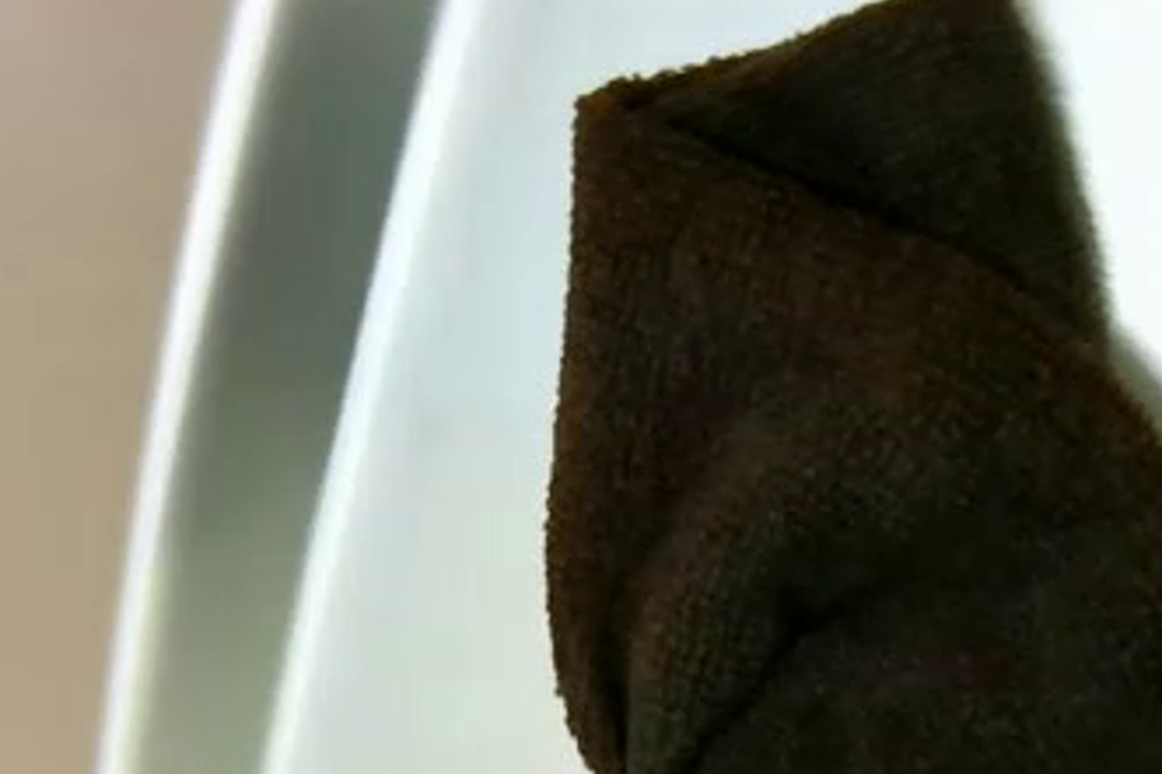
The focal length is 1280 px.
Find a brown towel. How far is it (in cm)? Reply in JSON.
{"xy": [890, 569], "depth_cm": 12.2}
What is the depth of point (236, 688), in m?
0.197
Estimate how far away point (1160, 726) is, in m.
0.121
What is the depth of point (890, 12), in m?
0.140
